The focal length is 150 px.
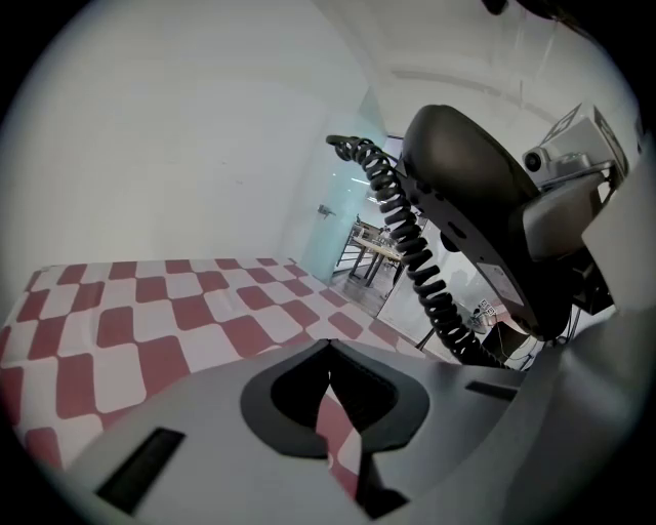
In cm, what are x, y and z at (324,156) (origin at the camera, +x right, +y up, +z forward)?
(-3.4, 91.7, 116.7)

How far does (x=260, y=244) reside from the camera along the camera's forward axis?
1.15 metres

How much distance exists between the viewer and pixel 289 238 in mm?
1345

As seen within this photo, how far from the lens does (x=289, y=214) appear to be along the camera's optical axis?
122.1 centimetres

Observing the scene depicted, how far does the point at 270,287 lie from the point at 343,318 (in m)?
0.21

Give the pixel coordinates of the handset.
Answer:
[472,195]

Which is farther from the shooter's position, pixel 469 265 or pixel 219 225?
pixel 469 265

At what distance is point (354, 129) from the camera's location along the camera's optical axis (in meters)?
1.22

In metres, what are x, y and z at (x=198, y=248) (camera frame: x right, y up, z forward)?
(-0.784, 0.091, 0.773)

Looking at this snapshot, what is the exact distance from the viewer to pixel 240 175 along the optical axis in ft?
2.56

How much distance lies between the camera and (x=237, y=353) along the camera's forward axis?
0.643ft

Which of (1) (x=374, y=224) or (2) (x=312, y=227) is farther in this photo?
(1) (x=374, y=224)

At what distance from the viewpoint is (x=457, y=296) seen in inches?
59.53

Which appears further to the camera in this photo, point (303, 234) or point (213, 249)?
point (303, 234)

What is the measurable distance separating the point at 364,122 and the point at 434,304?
75.62 inches

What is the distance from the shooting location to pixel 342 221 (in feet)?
6.04

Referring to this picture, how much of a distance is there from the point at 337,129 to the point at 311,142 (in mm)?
330

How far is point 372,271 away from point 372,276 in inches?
12.06
